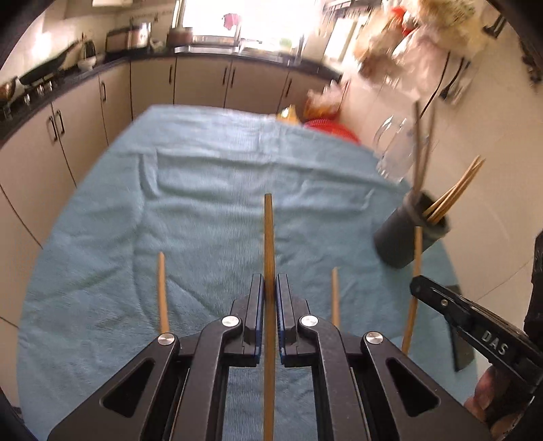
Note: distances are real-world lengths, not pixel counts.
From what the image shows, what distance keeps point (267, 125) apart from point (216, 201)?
0.912ft

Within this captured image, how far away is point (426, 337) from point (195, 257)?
328 millimetres

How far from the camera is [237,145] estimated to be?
358 mm

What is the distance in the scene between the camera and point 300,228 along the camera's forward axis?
27.0 centimetres

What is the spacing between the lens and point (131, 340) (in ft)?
0.443

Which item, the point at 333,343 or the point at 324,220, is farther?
the point at 324,220

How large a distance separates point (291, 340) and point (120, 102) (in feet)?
5.205

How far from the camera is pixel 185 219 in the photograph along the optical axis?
23.2 cm

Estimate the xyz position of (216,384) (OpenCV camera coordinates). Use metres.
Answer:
(-0.015, 0.044, 0.044)

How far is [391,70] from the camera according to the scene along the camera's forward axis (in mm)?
588

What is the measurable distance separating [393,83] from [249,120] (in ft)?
2.305

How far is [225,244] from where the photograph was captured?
0.743ft

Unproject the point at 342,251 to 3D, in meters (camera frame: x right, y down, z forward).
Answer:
(0.096, 0.034, 0.264)

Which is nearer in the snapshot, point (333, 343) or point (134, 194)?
point (333, 343)

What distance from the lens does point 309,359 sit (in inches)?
2.49

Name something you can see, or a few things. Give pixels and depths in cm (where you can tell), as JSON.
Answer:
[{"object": "single wooden chopstick", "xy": [269, 237]}, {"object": "clear glass", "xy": [395, 149]}, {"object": "light blue cloth", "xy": [190, 190], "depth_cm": 26.2}]

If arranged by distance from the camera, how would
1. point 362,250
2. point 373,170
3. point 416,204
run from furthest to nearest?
point 373,170 → point 362,250 → point 416,204

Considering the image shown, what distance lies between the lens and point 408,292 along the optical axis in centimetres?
24.8
